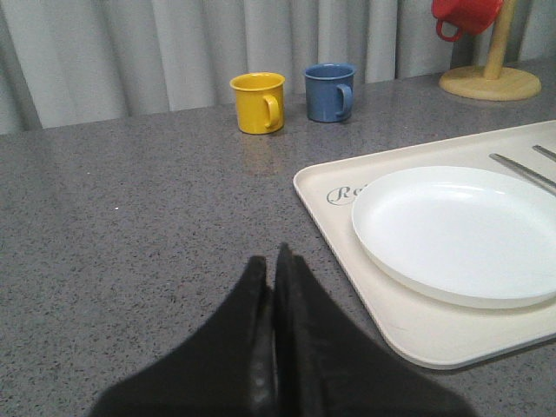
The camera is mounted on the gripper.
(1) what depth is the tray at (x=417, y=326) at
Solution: 11.6in.
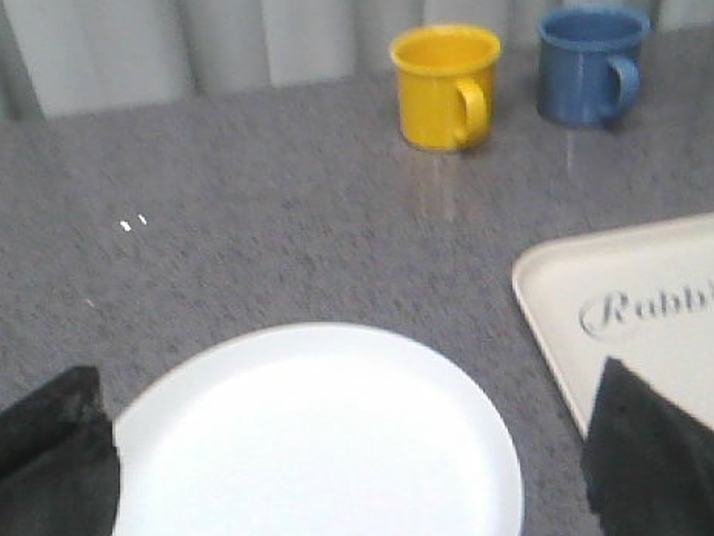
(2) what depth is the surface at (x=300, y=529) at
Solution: 12.8in.
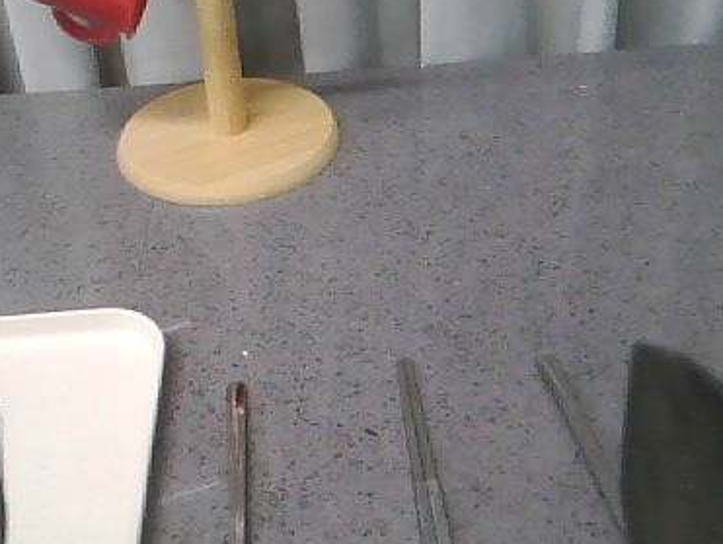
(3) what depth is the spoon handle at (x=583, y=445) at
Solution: 16.9in.
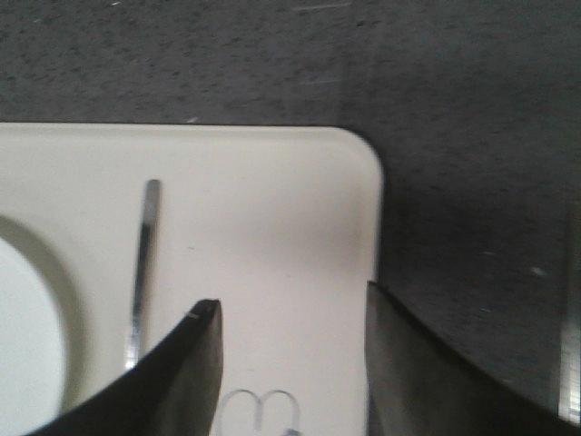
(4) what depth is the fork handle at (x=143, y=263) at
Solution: 10.7in.
